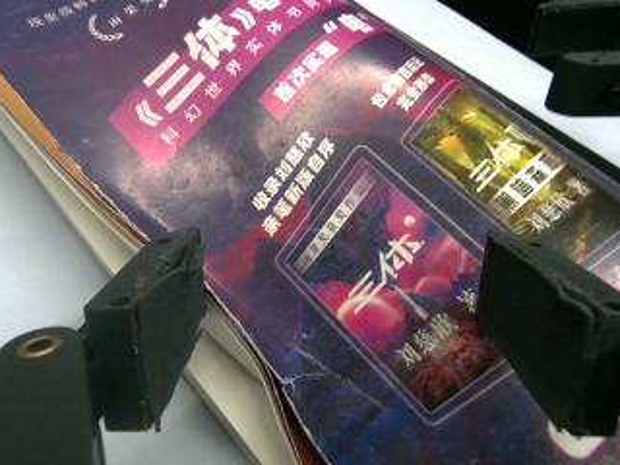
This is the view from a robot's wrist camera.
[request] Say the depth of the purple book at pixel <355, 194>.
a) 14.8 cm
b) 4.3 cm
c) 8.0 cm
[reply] a)
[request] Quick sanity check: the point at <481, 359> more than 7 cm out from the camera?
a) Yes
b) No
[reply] a)
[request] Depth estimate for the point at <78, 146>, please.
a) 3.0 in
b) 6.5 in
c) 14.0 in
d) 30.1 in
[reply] b)
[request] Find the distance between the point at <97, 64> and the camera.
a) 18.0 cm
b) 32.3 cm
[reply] a)
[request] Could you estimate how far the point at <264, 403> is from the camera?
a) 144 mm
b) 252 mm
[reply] a)
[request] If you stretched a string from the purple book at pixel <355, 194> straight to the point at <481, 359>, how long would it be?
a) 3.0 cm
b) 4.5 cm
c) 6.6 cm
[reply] c)
